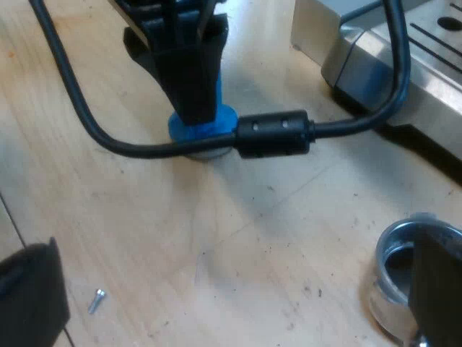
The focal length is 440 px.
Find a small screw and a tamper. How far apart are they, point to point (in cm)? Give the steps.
Small screw: pixel (97, 300), depth ≈ 24.6 cm
Tamper: pixel (220, 121), depth ≈ 30.4 cm
Difference across the image ≈ 12.6 cm
Depth difference = 30.4 - 24.6 = 5.8 cm
Distance = √(difference across the image² + depth difference²) = √(12.6² + 5.8²) = 13.9 cm
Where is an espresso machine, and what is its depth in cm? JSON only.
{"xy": [429, 81], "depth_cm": 28.3}
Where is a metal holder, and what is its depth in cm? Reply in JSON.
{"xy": [393, 268], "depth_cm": 24.6}
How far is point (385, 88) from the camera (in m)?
0.30
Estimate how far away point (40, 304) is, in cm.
8.7
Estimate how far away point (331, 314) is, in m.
0.24
